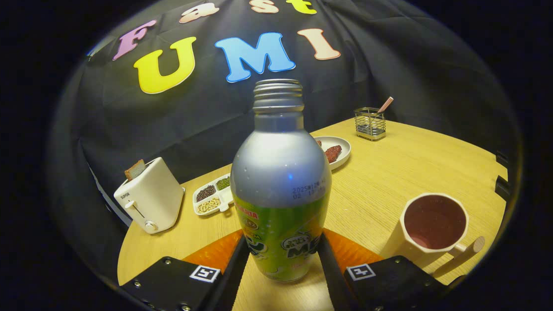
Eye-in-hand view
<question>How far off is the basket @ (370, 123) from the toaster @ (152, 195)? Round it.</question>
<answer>Approximately 0.67 metres.</answer>
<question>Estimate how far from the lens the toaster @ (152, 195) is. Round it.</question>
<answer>Close to 0.28 metres.</answer>
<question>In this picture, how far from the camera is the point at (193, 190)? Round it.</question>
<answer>Its depth is about 0.51 metres.</answer>
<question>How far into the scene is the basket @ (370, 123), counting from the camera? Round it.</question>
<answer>0.47 metres from the camera.</answer>
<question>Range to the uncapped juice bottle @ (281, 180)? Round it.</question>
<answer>The uncapped juice bottle @ (281, 180) sits about 0.08 metres away.</answer>
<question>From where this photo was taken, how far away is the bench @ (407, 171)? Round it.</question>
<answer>Estimated at 0.28 metres.</answer>
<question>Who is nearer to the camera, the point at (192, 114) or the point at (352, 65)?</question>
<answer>Pretty sure it's the point at (192, 114).</answer>
